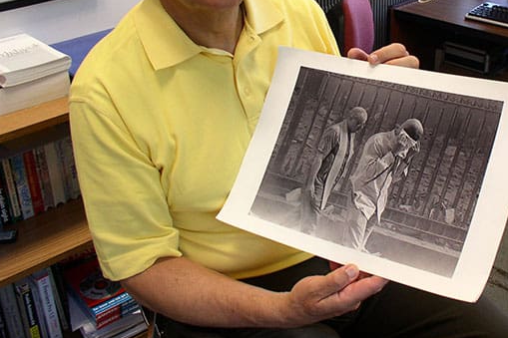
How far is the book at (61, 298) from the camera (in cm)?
173.6
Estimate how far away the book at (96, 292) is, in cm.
180.5
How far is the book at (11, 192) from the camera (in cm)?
160.4
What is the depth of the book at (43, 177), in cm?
165.2
